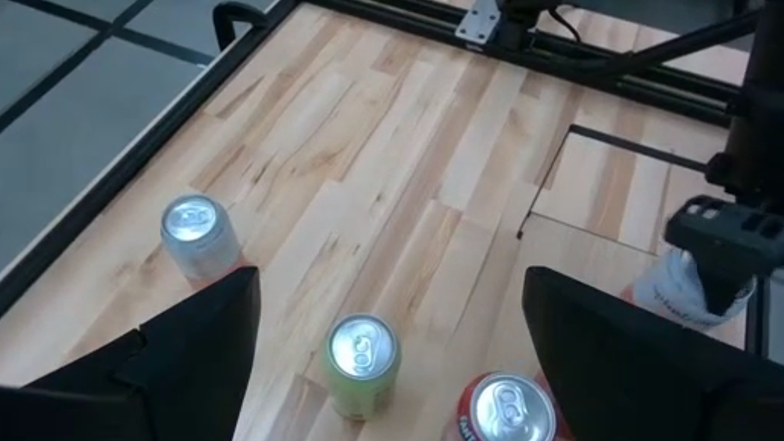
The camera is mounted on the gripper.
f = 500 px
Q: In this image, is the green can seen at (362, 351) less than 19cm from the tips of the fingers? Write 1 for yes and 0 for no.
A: 0
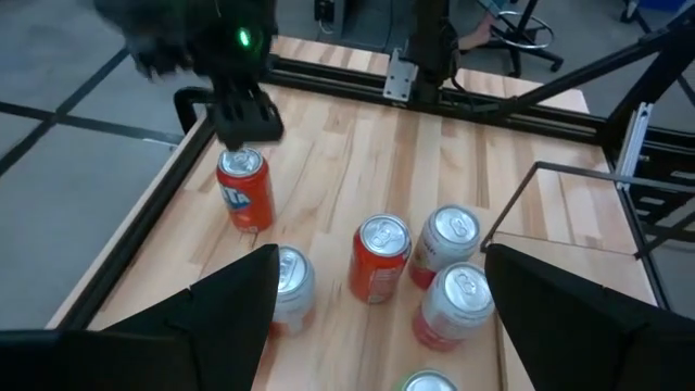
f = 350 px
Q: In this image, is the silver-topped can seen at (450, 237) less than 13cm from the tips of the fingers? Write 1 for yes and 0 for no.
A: 0
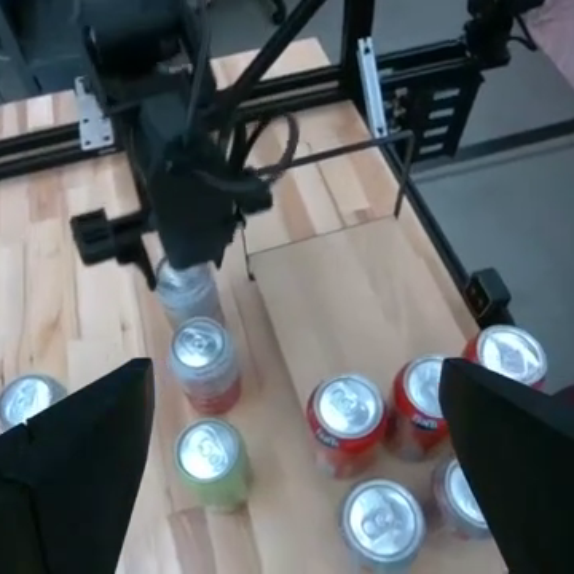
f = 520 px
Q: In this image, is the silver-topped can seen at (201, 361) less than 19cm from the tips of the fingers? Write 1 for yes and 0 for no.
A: 0
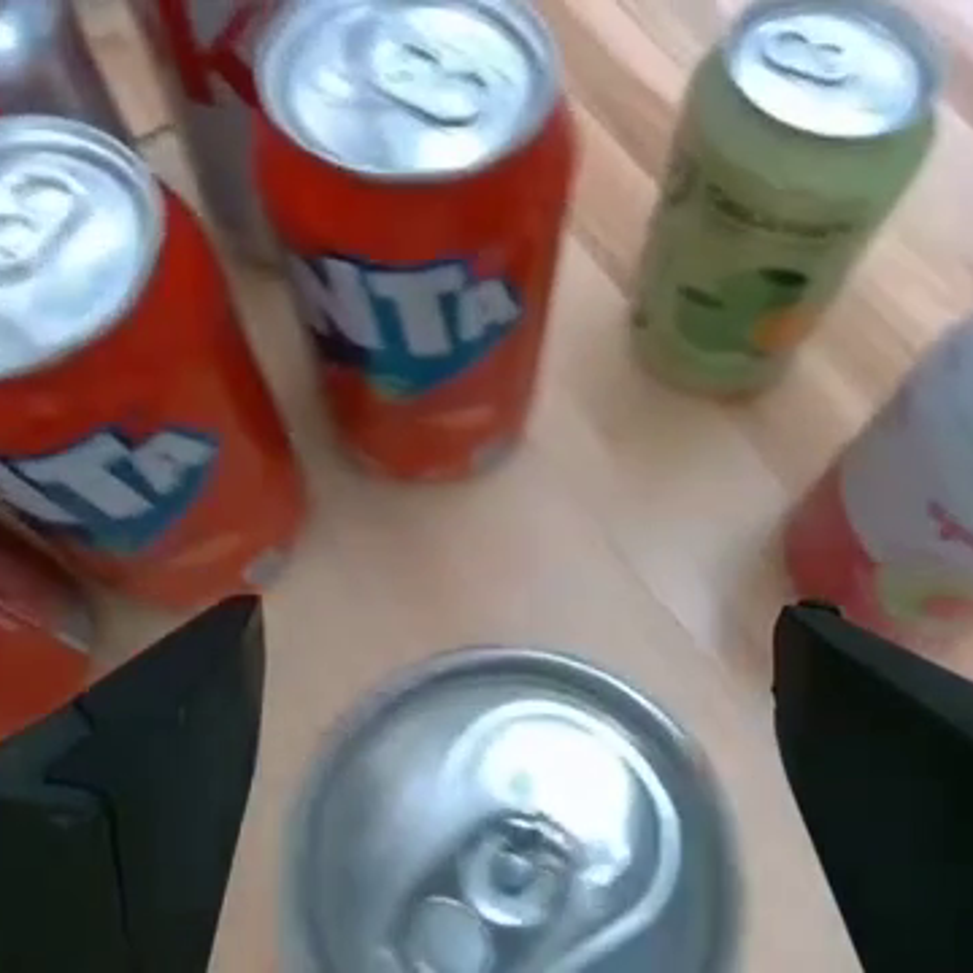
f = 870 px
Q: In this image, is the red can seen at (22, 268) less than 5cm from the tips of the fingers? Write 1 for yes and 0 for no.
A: 0
